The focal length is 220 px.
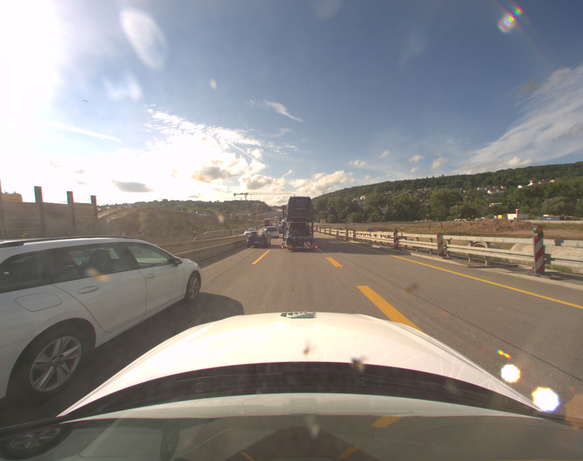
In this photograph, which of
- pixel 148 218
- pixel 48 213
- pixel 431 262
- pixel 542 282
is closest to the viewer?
pixel 542 282

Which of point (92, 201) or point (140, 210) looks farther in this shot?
point (140, 210)

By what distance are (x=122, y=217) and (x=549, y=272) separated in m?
37.7

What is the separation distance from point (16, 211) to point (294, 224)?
84.4 ft

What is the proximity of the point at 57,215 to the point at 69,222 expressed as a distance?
146cm

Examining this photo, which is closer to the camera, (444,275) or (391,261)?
(444,275)

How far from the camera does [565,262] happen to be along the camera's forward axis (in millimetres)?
6020

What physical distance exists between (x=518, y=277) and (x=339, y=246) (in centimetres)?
1253

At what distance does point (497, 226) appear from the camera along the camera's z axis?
6839cm

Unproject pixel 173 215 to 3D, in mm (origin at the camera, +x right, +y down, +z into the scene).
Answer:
(-23579, -2651, 42251)

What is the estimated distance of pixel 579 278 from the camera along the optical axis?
627 cm

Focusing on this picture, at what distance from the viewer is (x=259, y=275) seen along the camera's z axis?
24.1 feet

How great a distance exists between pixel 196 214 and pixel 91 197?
2941 cm

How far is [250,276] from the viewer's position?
7.14 meters

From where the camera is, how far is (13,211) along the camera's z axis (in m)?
19.7

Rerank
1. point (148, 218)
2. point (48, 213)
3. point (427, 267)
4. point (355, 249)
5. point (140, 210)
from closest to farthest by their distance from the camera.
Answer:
1. point (427, 267)
2. point (355, 249)
3. point (48, 213)
4. point (148, 218)
5. point (140, 210)

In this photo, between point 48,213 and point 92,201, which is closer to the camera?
point 48,213

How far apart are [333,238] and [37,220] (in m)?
32.1

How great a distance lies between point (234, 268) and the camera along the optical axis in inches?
342

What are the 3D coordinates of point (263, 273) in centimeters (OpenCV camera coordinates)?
(-114, 152, 769)

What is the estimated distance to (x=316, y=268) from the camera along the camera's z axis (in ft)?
27.7

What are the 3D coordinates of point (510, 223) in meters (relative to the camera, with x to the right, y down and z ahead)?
(72.41, -1.80, 73.64)

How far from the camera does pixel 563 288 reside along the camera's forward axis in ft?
17.6
